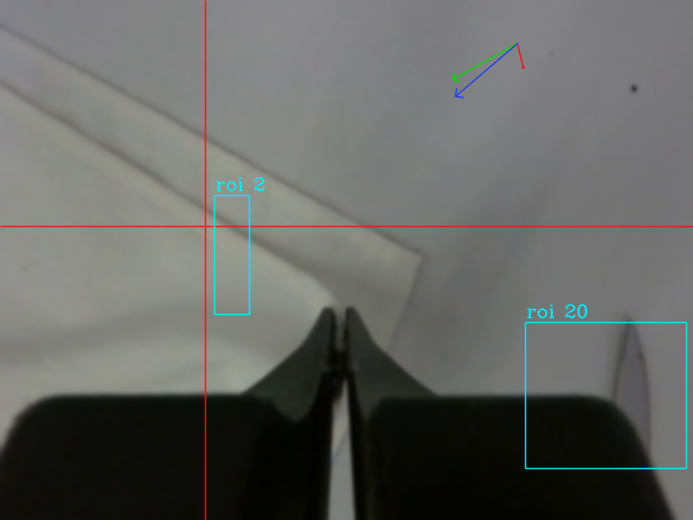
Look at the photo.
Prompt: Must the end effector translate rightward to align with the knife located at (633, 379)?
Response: Yes.

